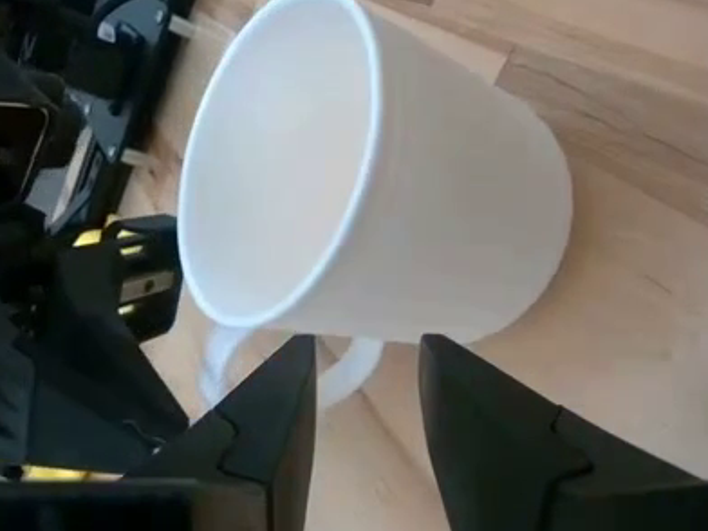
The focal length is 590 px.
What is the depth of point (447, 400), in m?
0.09
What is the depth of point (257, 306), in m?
0.15
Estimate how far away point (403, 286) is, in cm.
14.0
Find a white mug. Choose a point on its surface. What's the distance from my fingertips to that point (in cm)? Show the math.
Where the fingertips would meet: at (378, 357), depth ~ 10.9 cm
White mug: at (374, 215), depth ~ 11.9 cm
Ahead = object depth - fingertip depth = 11.9 - 10.9 = 1.0 cm
Right of the fingertips ~ 0.0 cm
Down from the fingertips ~ -2.7 cm
Straight-line distance = sqrt(ahead**2 + right**2 + down**2) = sqrt(1.0**2 + 0.0**2 + (-2.7)**2) = 2.9 cm
